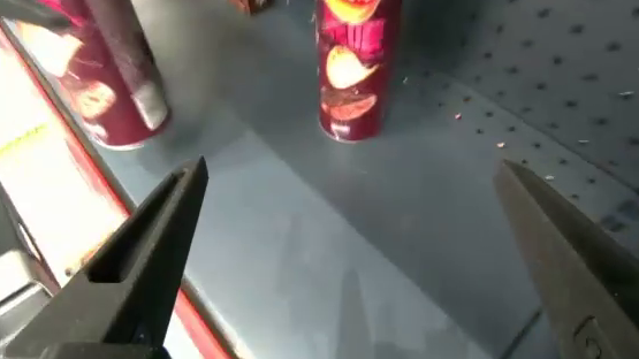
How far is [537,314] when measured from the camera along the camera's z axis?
10.90 inches

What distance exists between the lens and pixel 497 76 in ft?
1.006

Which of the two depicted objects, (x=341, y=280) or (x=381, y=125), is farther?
(x=381, y=125)

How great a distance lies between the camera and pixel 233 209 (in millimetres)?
338

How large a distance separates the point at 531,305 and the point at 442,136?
17.1 centimetres

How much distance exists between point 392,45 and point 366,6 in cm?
4.3

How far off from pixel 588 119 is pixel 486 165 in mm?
98

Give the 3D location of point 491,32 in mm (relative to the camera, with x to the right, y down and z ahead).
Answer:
(135, -115, 290)

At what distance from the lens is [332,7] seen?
0.849 ft

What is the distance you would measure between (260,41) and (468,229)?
1.086ft

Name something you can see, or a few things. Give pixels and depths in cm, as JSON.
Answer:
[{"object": "held can", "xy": [115, 73], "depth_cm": 26.6}, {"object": "bare shelf floor", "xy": [351, 176], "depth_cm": 35.3}]

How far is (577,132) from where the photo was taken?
0.911 feet

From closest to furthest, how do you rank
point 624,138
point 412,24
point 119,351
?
point 119,351 → point 624,138 → point 412,24

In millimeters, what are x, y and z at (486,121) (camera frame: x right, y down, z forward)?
(154, -54, 342)

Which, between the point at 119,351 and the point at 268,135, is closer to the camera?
the point at 119,351

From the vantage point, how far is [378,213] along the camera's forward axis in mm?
330

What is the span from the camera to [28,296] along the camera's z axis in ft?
1.337

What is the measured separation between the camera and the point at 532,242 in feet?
0.316
